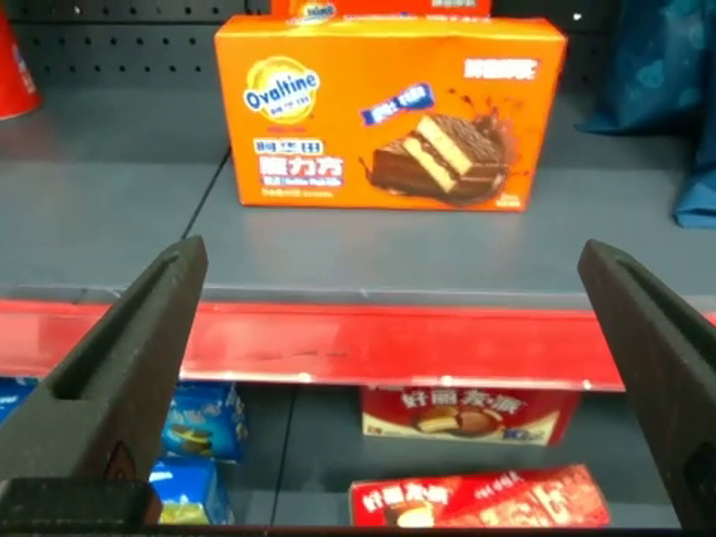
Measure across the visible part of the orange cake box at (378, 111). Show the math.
Actual size ≈ 18.6 cm
Endpoints: (225, 108), (547, 116)
Size in pixels = √((547 - 225)² + (116 - 108)²) = 322 px
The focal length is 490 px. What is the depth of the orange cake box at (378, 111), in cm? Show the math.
Depth = focal length · actual size / size in pixels = 490 · 18.6 / 322 = 28.3 cm
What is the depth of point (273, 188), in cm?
30.6
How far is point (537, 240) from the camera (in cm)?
28.4
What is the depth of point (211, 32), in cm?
45.9
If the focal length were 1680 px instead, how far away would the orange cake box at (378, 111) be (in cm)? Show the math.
Depth = focal length · actual size / size in pixels = 1680 · 18.6 / 322 = 97.0 cm
